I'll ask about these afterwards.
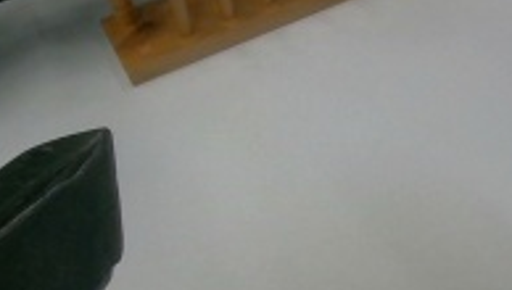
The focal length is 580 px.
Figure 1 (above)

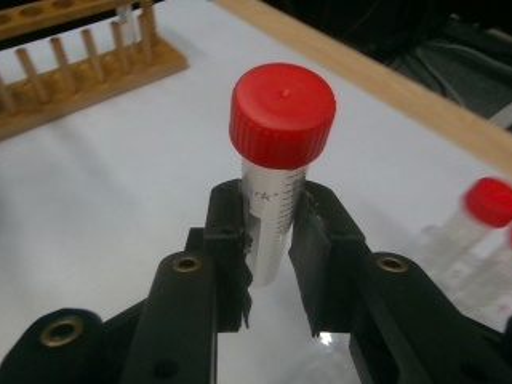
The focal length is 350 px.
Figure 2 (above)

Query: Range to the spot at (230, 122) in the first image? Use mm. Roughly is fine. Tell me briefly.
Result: Roughly 343 mm.
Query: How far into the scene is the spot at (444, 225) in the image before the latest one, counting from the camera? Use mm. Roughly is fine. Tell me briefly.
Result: Somewhere near 267 mm.
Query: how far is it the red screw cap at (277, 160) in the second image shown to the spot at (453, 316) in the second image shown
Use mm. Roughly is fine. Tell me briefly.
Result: Around 39 mm.
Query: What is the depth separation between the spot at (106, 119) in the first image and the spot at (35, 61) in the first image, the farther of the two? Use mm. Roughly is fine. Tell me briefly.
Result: by 56 mm
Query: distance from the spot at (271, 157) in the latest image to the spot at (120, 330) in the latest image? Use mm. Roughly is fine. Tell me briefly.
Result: approx 43 mm
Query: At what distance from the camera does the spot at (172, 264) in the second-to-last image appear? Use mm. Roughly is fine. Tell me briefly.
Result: Looks like 282 mm.
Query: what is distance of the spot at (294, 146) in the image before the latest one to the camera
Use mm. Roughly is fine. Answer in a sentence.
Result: It's roughly 320 mm from the lens.
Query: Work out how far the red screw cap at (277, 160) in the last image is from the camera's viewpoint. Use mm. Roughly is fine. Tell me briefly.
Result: Around 67 mm.
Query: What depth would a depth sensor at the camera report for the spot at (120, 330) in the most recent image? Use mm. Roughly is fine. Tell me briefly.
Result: Roughly 63 mm.
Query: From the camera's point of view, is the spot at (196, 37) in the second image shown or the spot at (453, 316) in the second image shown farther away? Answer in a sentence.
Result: I think the spot at (196, 37) in the second image shown.
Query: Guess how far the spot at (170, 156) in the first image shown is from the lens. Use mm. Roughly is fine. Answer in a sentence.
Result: I'd say 333 mm.
